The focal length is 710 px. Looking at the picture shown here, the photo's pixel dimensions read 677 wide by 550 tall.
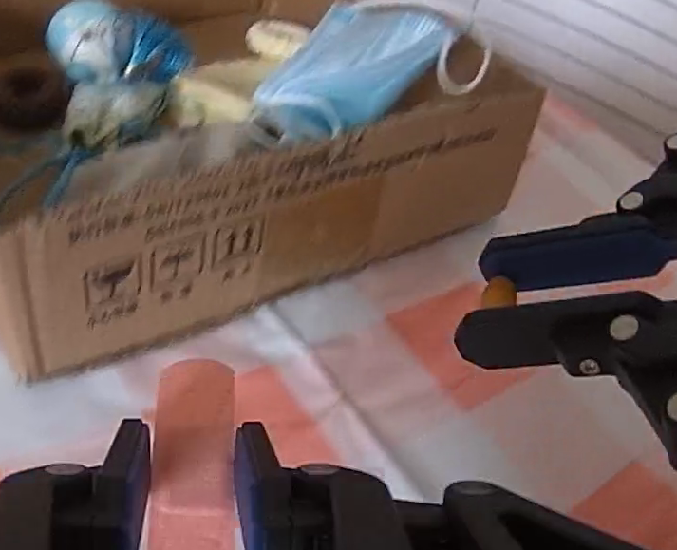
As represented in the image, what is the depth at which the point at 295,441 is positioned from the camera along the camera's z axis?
250mm

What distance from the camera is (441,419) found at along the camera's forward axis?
0.27m

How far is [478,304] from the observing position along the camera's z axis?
0.32m

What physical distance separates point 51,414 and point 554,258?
177mm

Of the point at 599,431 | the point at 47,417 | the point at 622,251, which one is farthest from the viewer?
the point at 599,431

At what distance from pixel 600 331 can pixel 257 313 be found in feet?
0.53

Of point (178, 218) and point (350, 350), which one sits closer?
point (178, 218)

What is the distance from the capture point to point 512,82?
32.8 cm

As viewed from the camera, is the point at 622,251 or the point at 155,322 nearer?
the point at 622,251

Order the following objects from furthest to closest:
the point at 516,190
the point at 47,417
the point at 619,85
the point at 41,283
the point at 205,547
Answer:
the point at 619,85 > the point at 516,190 > the point at 47,417 > the point at 41,283 > the point at 205,547

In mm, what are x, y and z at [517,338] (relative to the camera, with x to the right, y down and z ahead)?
(45, 16, 174)

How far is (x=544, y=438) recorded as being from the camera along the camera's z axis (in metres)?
0.27

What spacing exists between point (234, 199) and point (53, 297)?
2.68 inches

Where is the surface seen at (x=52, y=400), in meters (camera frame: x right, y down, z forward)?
(-0.103, 0.046, 0.240)

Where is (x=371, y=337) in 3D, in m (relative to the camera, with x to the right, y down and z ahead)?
(0.014, 0.026, 0.293)

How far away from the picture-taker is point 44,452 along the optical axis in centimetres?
22.5

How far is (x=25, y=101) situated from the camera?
12.68 inches

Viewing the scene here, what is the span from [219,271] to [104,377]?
59 millimetres

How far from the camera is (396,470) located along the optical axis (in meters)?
0.25

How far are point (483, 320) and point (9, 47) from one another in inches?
13.62

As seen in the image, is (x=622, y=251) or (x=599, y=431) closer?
(x=622, y=251)

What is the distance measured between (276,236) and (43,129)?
6.05 inches

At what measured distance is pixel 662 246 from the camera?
7.00 inches
